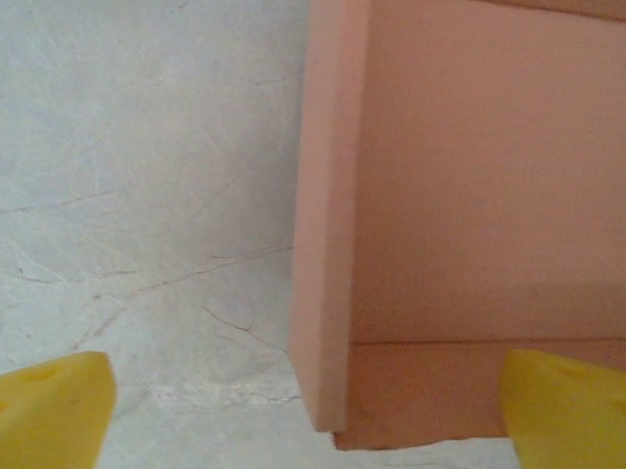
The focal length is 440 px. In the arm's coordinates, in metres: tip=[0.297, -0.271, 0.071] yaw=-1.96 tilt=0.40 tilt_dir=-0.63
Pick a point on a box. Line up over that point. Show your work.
Box: pixel (479, 219)
Spot straight below the gripper: (288, 306)
Gap right in the image ≈ 0.059 m
Gap up in the image ≈ 0.028 m
Image right, in the arm's axes = (cos(yaw), sin(yaw)) = (cos(-1.96), sin(-1.96)) = (-0.379, -0.925)
Image up, in the arm's axes = (-sin(yaw), cos(yaw)) = (0.925, -0.379)
Move = gap right · image right + gap up · image up = 0.059 · (-0.379, -0.925) + 0.028 · (0.925, -0.379) = (0.004, -0.065) m
Target = tip + move = (0.297, -0.271) + (0.004, -0.065) = (0.301, -0.336) m
Distance to move = √(0.004² + (-0.065)²) = 0.065 m
Lined up already (within 0.02 m)? 0.065 ≥ 0.02, so no
